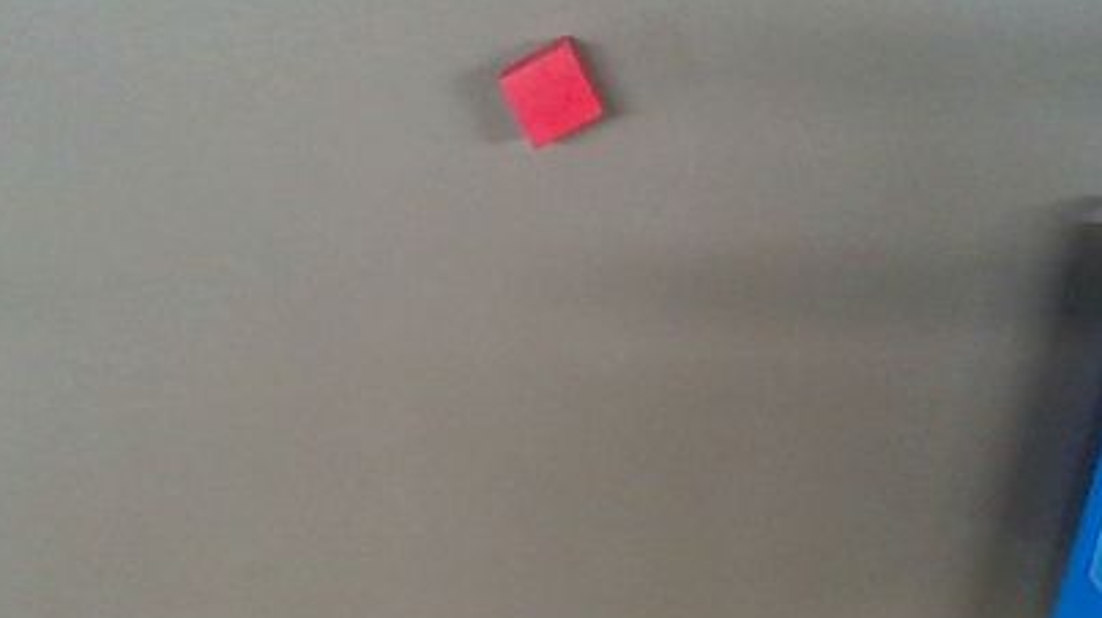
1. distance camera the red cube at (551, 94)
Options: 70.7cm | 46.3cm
46.3cm
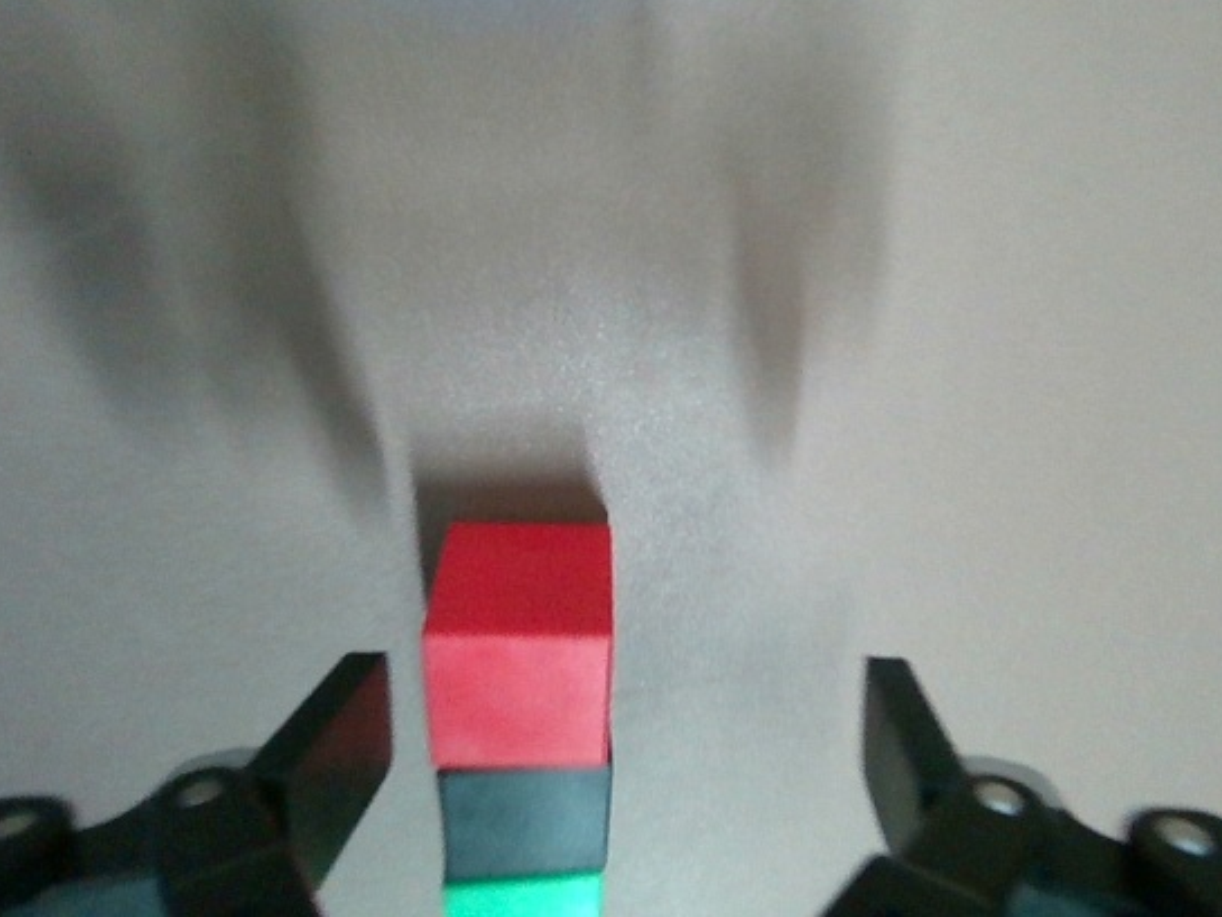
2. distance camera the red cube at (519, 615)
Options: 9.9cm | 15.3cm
15.3cm
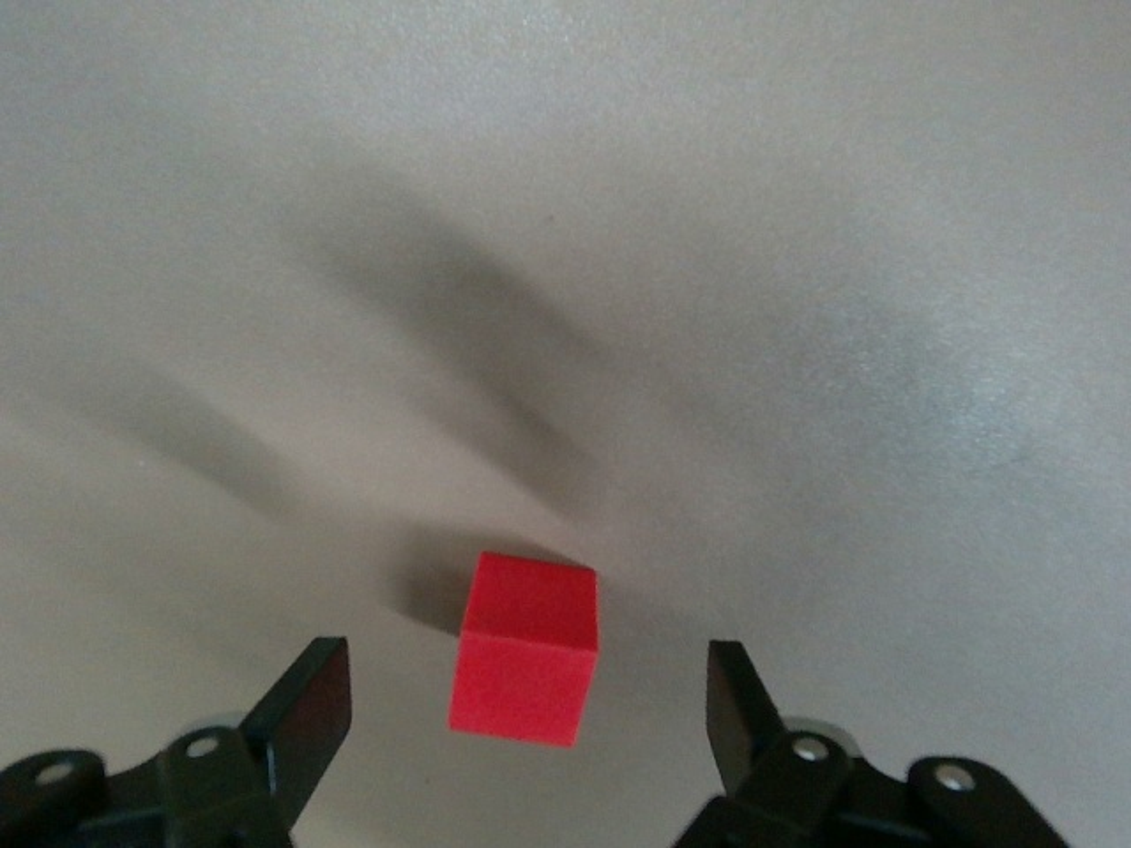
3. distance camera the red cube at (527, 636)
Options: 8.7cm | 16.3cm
16.3cm
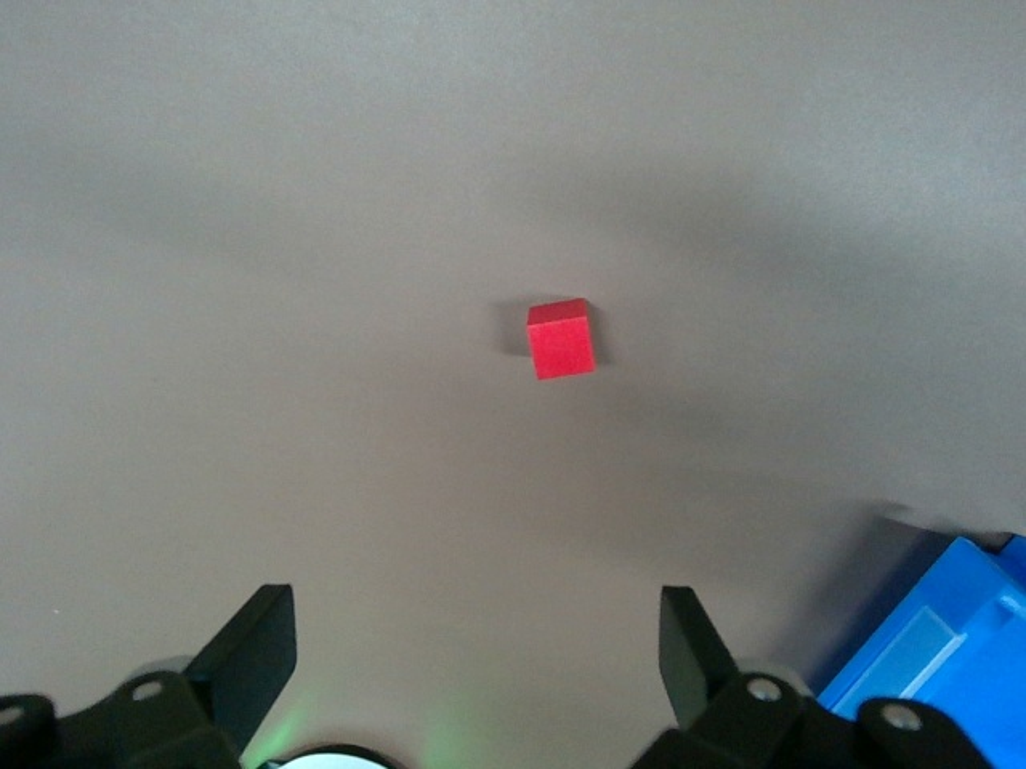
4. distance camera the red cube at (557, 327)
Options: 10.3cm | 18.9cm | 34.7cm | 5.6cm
34.7cm
